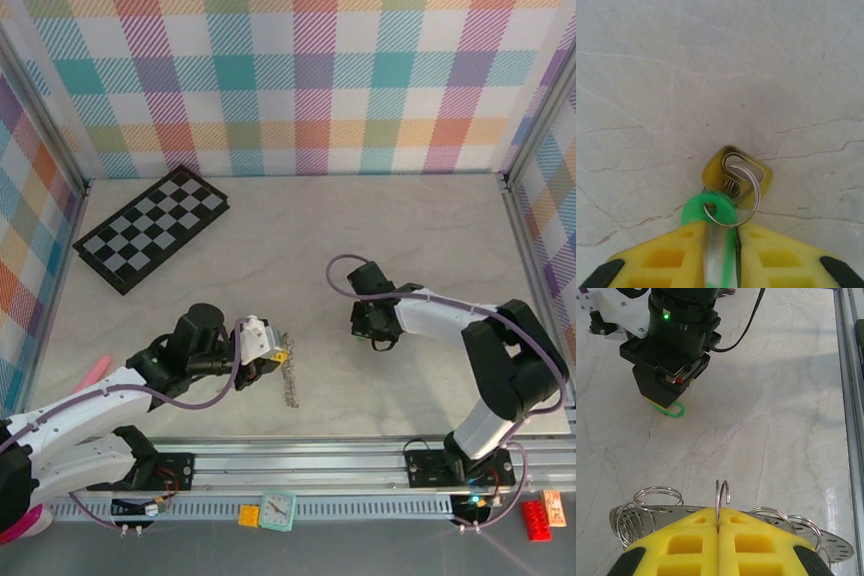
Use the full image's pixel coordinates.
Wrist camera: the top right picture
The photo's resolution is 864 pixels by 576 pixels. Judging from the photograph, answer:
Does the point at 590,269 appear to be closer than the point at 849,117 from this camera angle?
No

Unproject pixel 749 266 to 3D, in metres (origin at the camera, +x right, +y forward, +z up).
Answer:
(0.008, 0.060, -0.031)

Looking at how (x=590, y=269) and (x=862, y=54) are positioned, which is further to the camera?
(x=590, y=269)

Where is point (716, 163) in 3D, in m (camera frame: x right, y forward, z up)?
(-0.001, 0.092, -0.008)

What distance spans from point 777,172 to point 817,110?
27mm

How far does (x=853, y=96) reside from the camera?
83 millimetres

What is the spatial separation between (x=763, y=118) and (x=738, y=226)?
40 millimetres

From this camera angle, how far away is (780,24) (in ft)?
0.271

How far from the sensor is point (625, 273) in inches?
2.25

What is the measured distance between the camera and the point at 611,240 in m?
0.104

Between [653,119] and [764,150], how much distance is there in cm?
4.5

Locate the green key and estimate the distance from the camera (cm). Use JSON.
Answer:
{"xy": [693, 211], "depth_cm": 9.4}

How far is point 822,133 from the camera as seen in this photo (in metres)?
0.086

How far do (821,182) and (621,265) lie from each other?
2.82 inches

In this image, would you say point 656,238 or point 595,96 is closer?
point 656,238

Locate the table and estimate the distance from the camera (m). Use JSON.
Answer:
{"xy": [618, 90], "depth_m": 0.094}

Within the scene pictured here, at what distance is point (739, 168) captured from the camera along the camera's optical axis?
0.091m

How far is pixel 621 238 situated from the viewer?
0.339 feet

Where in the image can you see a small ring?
(758,193)

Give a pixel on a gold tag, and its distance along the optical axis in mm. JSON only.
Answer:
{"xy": [715, 170], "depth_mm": 92}

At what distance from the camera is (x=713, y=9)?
0.085m
